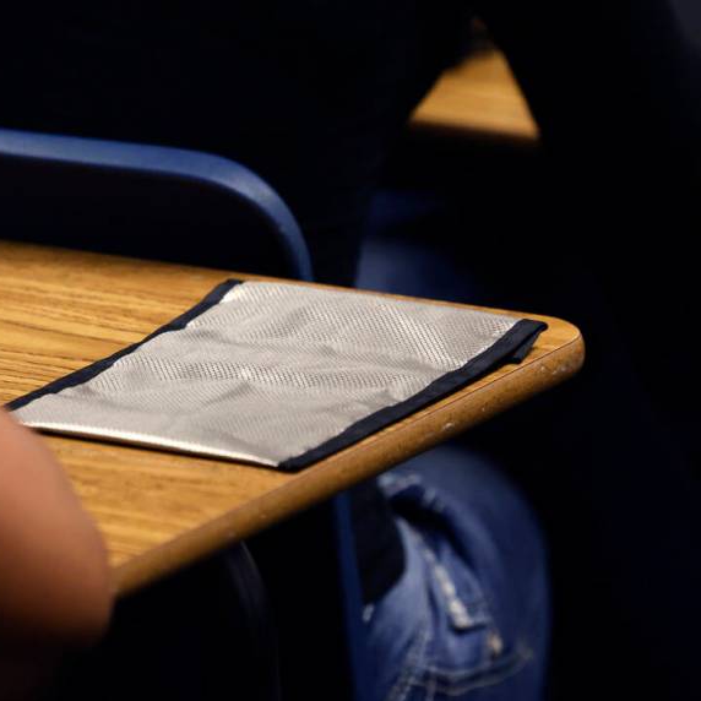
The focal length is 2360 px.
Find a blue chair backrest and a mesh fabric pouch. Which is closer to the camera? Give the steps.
Blue chair backrest: pixel (4, 179), depth: about 137.1 cm
Mesh fabric pouch: pixel (277, 373), depth: about 117.5 cm
Comparison: 117.5 < 137.1
Closer to the camera: mesh fabric pouch
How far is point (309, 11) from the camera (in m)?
1.380
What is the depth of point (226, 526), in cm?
104.1
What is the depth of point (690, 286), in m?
1.427
